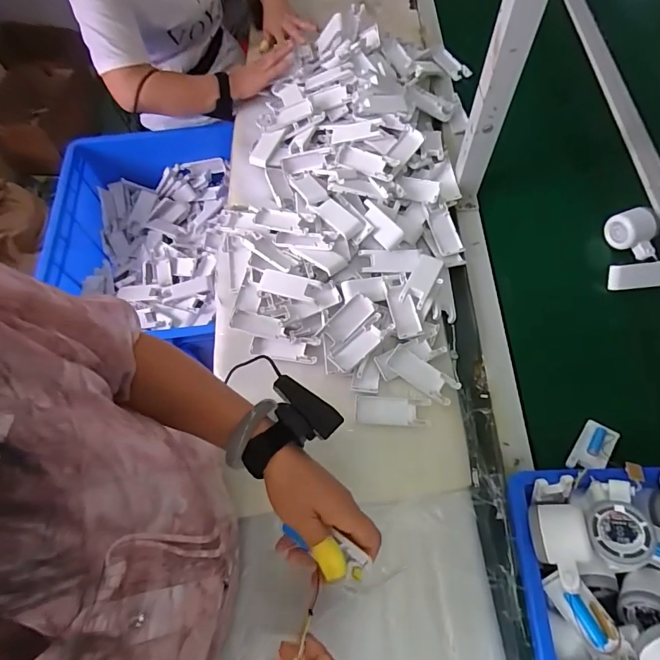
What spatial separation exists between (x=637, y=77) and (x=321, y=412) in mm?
1371

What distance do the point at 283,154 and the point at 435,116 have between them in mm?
307

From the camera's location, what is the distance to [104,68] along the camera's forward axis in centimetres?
75.5

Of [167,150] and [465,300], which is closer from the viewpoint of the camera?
[465,300]

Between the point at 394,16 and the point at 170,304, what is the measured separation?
0.839 metres

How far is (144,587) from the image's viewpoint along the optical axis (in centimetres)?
27.3

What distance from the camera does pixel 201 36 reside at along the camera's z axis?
0.911 m

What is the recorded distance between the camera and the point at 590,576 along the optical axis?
449mm

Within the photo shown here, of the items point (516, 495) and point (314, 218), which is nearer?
point (516, 495)

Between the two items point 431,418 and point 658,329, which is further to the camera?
point 658,329

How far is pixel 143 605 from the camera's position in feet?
0.882

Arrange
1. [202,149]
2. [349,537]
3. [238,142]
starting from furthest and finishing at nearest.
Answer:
1. [202,149]
2. [238,142]
3. [349,537]

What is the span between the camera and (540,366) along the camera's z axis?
30.62 inches

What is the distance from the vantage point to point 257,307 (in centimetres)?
65.9

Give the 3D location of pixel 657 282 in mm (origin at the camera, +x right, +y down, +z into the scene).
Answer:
(519, -75, 668)

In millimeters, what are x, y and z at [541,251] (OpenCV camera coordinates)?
(411, -152, 818)

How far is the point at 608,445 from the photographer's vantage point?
541 millimetres

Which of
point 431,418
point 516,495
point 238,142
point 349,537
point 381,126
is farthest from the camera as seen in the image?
point 238,142

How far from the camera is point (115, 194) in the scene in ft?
3.283

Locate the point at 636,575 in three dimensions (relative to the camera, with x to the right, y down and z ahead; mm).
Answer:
(325, 261, 448)

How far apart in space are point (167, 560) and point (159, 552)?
0.011 meters

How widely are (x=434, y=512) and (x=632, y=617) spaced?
0.705 ft

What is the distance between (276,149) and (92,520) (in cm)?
70.0
